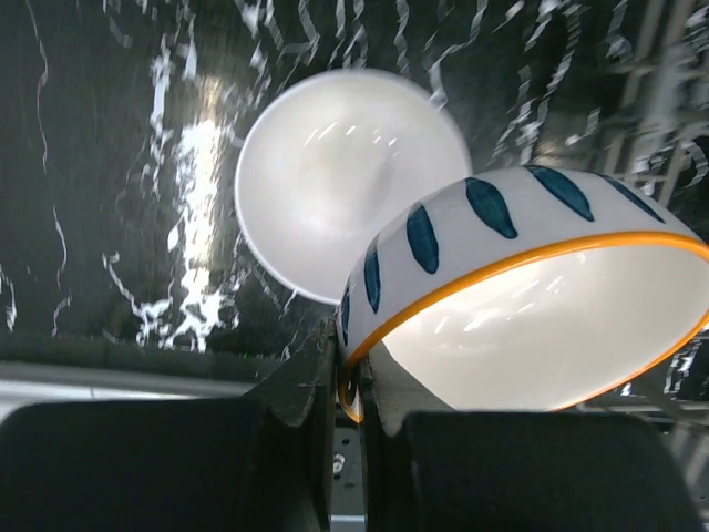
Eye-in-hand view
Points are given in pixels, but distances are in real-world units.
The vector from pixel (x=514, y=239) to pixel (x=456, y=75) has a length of 20.2cm.
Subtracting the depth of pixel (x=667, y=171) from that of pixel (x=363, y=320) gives -19.4cm.
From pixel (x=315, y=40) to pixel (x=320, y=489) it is 24.4cm.
